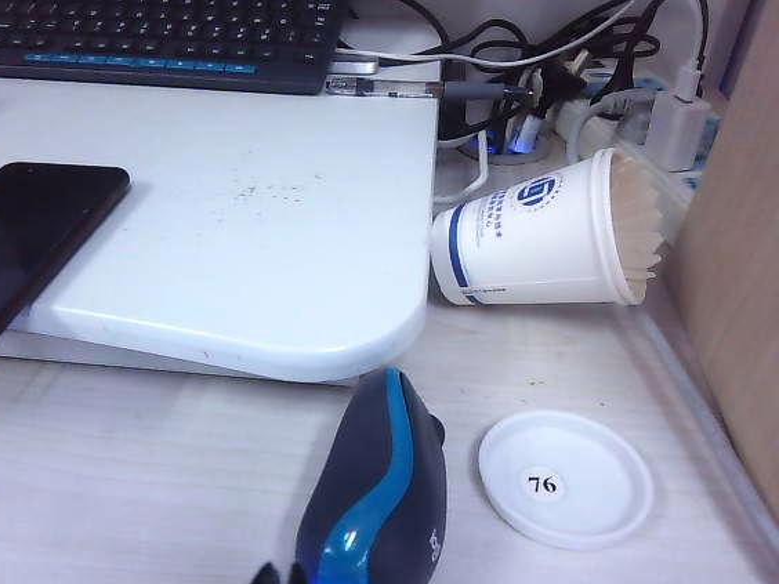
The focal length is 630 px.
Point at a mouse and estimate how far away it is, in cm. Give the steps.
Pixel: (372, 523)
Opposite edges: (317, 482), (443, 533)
Apparent size = √((443 - 317)² + (533 - 482)²) = 136 px
Actual size ≈ 4.5 cm
Depth = focal length · actual size / apparent size = 630 · 4.5 / 136 = 20.8 cm
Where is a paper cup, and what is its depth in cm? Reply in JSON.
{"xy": [535, 240], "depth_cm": 29.7}
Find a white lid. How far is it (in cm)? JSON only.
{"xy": [565, 481], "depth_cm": 26.2}
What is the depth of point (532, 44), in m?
0.572
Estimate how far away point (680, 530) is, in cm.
24.7
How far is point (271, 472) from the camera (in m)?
0.271
